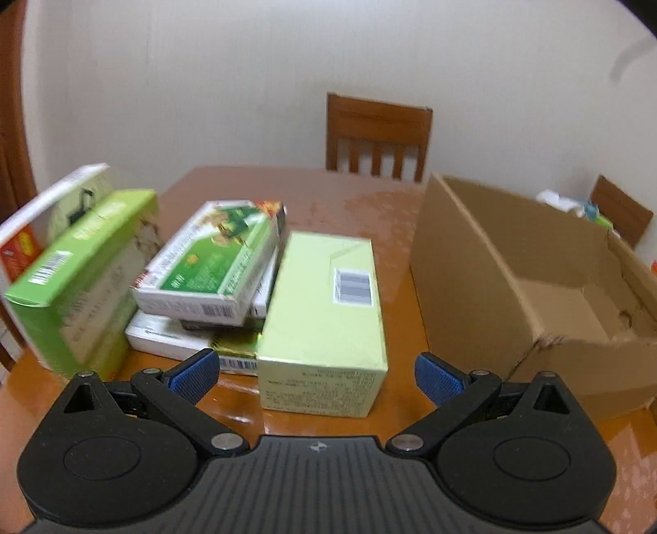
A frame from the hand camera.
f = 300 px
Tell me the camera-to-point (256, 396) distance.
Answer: Roughly 20.1 cm.
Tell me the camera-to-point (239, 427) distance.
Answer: Roughly 18.1 cm.
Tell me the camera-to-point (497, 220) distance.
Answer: Roughly 27.9 cm.
